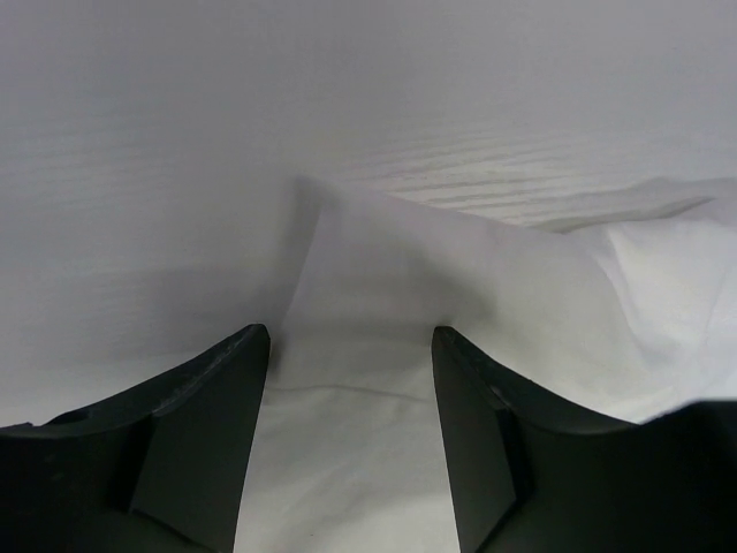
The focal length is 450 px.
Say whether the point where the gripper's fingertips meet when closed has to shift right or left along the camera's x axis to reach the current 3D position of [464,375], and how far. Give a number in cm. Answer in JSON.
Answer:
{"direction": "right", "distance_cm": 2.8}

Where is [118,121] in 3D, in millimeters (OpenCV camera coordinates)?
(-68, -45, 123)

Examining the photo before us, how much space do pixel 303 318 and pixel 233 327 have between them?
0.075 ft

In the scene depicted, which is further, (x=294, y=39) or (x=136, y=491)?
(x=294, y=39)

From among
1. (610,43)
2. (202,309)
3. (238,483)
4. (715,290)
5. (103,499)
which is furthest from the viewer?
(715,290)

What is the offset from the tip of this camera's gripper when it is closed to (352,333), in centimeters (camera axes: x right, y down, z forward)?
(0.2, 0.0, 0.9)

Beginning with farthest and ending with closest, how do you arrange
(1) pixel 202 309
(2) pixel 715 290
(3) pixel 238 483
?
(2) pixel 715 290 > (1) pixel 202 309 > (3) pixel 238 483

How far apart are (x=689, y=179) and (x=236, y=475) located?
20.6cm

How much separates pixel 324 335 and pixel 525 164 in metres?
0.095

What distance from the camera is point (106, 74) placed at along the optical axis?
120 mm

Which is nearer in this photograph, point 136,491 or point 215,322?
point 136,491

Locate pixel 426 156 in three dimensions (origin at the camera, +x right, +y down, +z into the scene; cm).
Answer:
(2.1, -4.3, 15.1)

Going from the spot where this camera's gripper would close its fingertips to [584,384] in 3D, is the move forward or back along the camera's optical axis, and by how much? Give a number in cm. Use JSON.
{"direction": "forward", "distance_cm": 2.8}

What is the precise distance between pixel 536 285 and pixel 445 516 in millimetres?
104

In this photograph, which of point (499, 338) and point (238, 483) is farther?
point (499, 338)

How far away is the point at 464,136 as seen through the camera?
0.503ft

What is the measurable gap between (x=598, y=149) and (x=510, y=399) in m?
0.128

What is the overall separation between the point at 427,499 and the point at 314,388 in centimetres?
7.1

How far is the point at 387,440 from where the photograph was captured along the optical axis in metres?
0.172

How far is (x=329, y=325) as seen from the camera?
0.155 m

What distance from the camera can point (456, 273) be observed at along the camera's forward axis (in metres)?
0.159

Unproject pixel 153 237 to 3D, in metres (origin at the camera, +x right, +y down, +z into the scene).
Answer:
(-0.062, -0.014, 0.132)

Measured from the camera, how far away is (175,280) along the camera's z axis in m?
0.137

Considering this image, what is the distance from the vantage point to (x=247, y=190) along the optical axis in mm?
137

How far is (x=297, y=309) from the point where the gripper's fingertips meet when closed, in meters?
0.019

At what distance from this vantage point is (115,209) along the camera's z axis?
0.420 feet

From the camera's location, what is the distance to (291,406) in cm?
15.8
